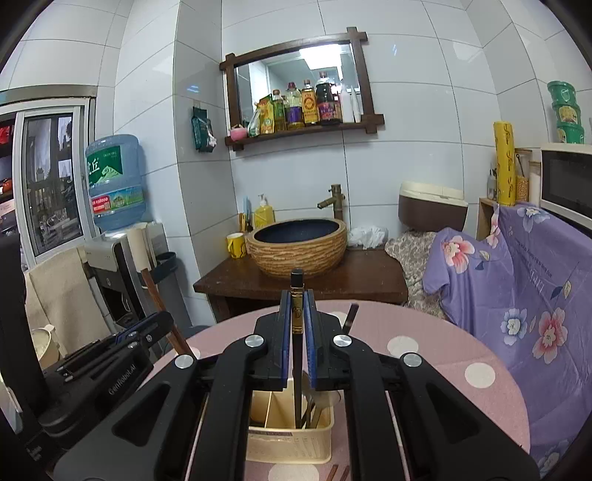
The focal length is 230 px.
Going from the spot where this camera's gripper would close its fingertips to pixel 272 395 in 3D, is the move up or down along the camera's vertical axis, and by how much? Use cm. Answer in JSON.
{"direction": "down", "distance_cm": 14.9}

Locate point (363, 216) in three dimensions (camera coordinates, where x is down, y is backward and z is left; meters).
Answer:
(-0.107, -1.044, -0.316)

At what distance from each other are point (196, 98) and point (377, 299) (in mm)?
1084

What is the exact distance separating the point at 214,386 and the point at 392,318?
546 mm

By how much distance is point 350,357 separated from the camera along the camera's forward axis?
69 mm

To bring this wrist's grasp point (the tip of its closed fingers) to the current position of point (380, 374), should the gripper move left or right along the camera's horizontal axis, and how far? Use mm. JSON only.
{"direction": "right", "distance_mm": 26}

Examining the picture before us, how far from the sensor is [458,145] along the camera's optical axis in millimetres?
809

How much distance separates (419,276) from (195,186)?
911 millimetres

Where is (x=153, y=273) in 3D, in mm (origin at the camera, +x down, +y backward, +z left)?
(127, -709, 523)

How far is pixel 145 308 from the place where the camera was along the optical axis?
29.11 inches

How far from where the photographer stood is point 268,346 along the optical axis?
79mm

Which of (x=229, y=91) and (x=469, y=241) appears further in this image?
(x=229, y=91)

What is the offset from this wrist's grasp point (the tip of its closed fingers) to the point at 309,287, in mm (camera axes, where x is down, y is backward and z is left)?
(120, -597, -40)

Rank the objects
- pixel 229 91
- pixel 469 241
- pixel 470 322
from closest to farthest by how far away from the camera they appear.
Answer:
1. pixel 470 322
2. pixel 469 241
3. pixel 229 91

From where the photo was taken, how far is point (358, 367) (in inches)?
2.55

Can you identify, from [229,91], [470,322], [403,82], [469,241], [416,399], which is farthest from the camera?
[229,91]

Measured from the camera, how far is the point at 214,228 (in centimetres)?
100.1

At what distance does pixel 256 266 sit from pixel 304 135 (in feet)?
2.10

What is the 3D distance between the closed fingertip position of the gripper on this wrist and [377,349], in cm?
39.2

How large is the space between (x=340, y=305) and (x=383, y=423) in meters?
0.59

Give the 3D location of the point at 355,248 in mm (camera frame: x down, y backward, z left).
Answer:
(43, -992, -263)

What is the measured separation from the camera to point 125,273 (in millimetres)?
663

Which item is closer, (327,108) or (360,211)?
(327,108)

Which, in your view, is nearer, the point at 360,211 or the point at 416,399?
the point at 416,399

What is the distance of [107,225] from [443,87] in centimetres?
161.0

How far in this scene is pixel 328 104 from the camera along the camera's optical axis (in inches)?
31.99

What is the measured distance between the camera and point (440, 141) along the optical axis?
834 millimetres
